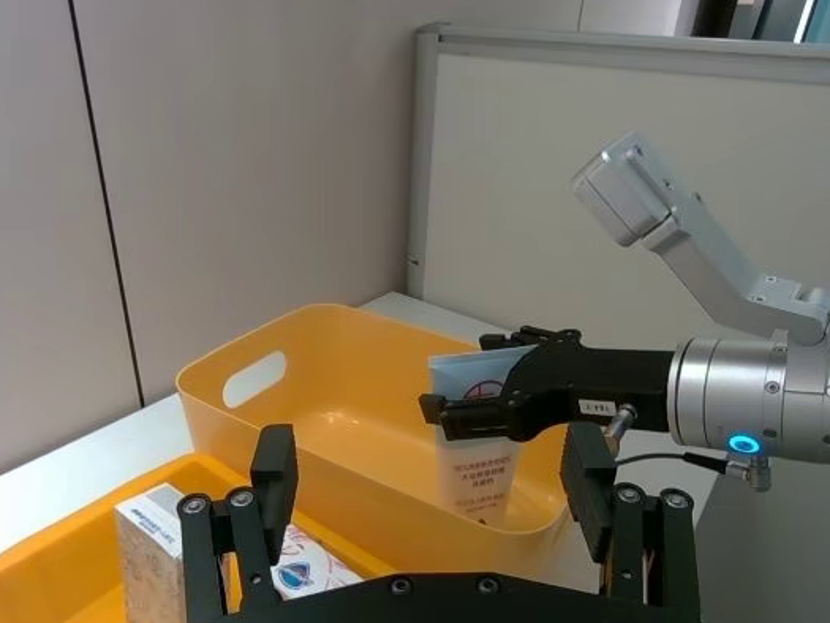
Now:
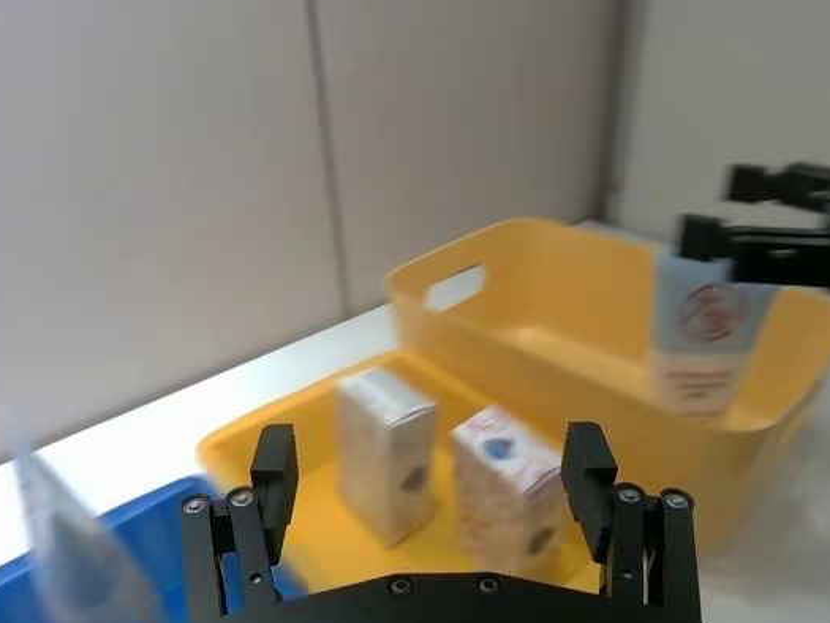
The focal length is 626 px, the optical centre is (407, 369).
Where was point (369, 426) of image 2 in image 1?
[153, 554]
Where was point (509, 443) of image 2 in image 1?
[305, 568]
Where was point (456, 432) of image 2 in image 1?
hidden
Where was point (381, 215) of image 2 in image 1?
[174, 302]
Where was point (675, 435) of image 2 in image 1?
[466, 537]
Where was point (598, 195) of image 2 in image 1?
[399, 269]
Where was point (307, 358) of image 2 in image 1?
[93, 458]
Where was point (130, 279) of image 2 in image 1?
out of view
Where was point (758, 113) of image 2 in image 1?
[530, 206]
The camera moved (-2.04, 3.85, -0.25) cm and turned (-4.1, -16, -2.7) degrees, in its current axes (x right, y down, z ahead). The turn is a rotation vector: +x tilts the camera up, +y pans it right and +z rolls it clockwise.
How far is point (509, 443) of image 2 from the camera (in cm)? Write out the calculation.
Same point in image 1: (305, 568)
Lens distortion: small
With the camera's turn undone = (305, 568) rotated by (4.1, 16, 2.7) degrees = (473, 517)
Parallax in y = 517 - 443 = 74 px
Pixels from centre = 517 - 369 = 148 px
Depth = (focal length × move down - pixels from centre × move ahead) / parallax = (626 × 3.85 - 148 × (-0.25)) / 74 = (2410.1 - (-37)) / 74 = 2447.1 / 74 = 33.1 cm
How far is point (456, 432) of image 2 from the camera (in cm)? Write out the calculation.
Same point in image 1: hidden, so can't triangulate
Depth by eye ≈ 35.4 cm
